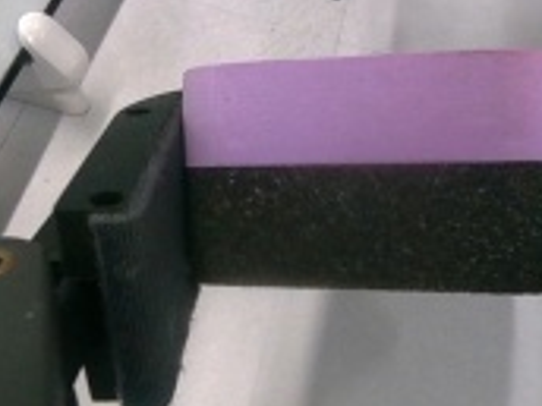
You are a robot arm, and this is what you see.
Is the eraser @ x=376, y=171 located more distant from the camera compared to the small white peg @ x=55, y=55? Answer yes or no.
no

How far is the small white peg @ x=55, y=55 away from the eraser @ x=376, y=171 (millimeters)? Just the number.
136

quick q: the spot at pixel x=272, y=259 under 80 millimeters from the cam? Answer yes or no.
no

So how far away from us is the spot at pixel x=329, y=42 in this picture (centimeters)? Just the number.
25.9

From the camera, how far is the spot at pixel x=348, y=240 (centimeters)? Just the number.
9.8

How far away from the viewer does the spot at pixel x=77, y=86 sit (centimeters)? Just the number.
21.3

